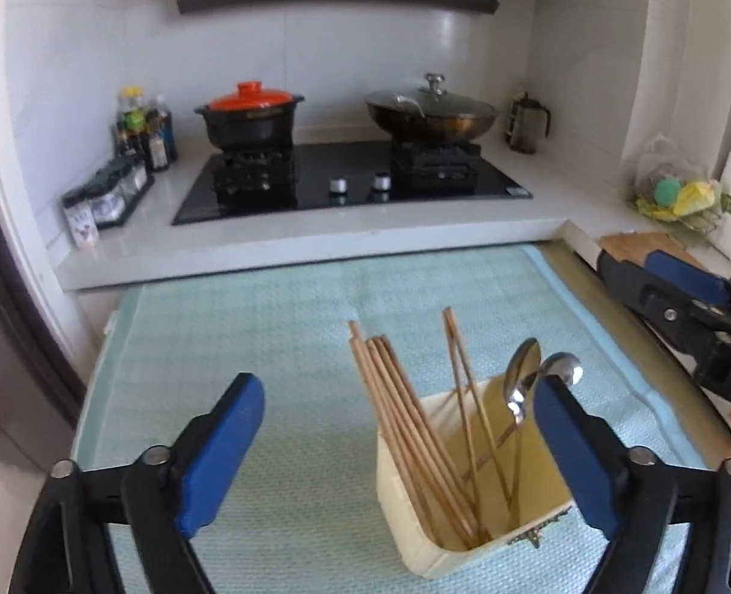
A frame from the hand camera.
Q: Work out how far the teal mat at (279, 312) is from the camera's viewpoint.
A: Looks like 541 millimetres.
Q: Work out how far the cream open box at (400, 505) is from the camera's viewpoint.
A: Looks like 241 millimetres.
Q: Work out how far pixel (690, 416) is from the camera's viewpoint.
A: Looks like 358 millimetres.
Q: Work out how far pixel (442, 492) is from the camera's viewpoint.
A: Looks like 269 millimetres.
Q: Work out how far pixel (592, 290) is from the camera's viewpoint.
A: Looks like 585 millimetres.
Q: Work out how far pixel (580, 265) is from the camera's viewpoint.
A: Looks like 649 millimetres.
